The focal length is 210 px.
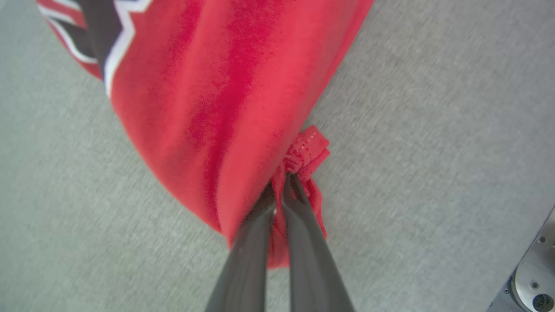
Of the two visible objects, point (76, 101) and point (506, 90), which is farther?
point (76, 101)

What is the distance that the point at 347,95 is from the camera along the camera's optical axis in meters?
0.10

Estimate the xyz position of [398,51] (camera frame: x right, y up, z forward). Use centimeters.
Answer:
(5.6, 4.5, 9.6)

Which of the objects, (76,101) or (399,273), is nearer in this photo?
(399,273)

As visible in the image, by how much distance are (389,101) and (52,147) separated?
0.18 m

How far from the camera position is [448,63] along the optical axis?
0.311ft

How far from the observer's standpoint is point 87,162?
111 millimetres

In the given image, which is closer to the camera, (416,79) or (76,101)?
(416,79)

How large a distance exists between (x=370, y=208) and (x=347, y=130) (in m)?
0.04

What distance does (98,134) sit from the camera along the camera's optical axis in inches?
4.39

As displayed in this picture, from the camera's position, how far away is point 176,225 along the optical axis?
101 millimetres

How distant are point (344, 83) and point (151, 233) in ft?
0.38

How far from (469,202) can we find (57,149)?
21.8 centimetres

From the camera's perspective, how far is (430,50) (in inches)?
3.75

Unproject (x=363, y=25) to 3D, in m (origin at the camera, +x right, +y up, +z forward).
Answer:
(0.041, 0.058, 0.098)

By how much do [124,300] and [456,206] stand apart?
0.17 m

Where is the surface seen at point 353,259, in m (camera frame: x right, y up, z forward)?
(0.035, -0.050, 0.095)

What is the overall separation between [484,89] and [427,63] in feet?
0.10

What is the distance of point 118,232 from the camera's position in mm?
105

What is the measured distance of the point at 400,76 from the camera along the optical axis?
0.10m

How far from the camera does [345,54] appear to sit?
0.320 feet
